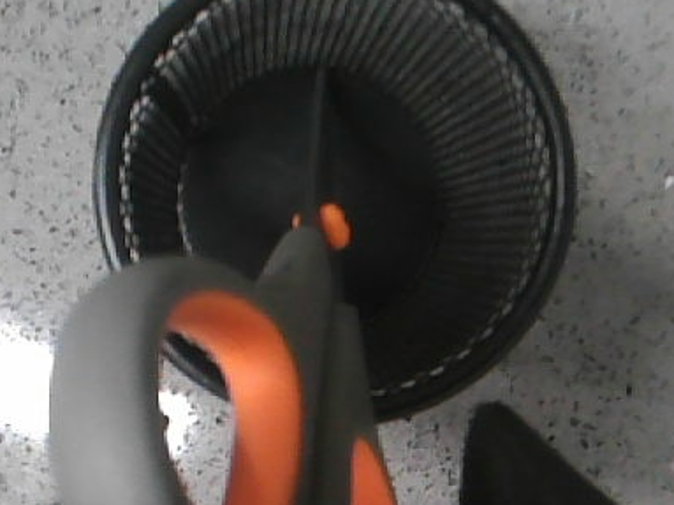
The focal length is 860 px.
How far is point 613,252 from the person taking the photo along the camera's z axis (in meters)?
0.266

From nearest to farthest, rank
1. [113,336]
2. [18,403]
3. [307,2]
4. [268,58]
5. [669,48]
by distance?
[113,336]
[307,2]
[268,58]
[18,403]
[669,48]

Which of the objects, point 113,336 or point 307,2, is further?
point 307,2

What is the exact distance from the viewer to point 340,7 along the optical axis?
0.187 meters

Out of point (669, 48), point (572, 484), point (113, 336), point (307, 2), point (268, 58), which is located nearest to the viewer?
point (113, 336)

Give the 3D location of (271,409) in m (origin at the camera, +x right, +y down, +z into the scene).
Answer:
(-0.007, 0.016, 0.087)

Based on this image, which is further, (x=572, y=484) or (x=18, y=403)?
(x=18, y=403)

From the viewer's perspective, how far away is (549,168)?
6.55 inches

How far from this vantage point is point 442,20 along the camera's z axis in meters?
0.177

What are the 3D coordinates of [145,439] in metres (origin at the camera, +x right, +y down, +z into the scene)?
(-0.014, 0.014, 0.063)

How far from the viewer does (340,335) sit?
0.384 feet

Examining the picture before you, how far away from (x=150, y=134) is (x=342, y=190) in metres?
0.081

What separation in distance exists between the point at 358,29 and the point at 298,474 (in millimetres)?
135

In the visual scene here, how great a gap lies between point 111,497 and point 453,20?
13.4 centimetres

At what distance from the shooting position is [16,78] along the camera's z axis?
9.80 inches

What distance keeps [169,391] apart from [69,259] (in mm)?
48

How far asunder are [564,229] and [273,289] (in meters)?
0.079

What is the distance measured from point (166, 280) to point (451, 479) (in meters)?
0.205

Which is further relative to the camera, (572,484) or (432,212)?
(432,212)

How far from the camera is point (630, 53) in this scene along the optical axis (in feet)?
0.876

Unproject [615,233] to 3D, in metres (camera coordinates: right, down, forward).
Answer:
(0.085, -0.006, 0.266)

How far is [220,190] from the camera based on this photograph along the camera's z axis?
0.242m

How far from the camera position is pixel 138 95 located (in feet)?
0.522
